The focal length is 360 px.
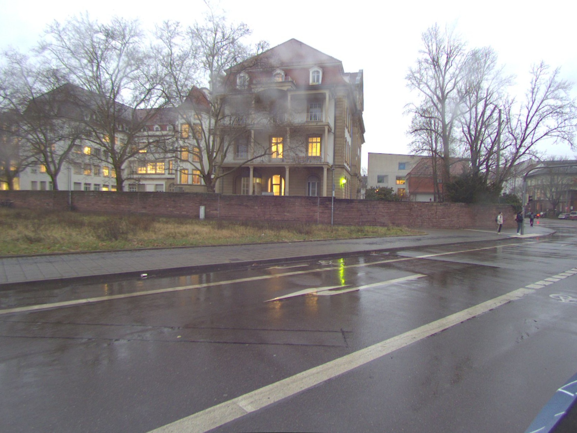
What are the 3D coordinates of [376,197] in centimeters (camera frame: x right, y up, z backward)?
(749, 157, -3068)

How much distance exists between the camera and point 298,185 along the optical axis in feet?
145

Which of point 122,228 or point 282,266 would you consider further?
point 122,228

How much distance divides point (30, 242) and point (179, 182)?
199 ft

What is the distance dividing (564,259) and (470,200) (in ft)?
70.5

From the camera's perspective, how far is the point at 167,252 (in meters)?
10.8

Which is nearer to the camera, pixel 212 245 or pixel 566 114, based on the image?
pixel 212 245

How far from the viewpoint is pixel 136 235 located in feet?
42.9

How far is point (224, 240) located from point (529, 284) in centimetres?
953

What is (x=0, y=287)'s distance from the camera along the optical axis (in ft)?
21.4

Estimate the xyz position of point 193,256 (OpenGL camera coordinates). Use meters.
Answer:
(-2.74, -1.10, -10.27)

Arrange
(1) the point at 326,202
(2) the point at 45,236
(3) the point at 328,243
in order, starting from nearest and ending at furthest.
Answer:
(2) the point at 45,236, (3) the point at 328,243, (1) the point at 326,202

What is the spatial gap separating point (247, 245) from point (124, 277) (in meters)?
5.76

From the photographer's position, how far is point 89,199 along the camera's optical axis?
38.0 m

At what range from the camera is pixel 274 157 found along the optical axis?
45.1m

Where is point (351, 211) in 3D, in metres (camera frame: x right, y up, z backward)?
(5.33, 0.37, -30.65)

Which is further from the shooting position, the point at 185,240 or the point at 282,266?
the point at 185,240

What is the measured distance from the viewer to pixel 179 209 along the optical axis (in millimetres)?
33987

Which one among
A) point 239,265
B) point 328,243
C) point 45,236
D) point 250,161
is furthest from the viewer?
point 250,161

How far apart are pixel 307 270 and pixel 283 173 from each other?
35.7 meters

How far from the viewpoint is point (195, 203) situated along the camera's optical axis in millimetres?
33458

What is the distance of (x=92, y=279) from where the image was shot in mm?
7515

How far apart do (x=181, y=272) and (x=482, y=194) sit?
102 ft
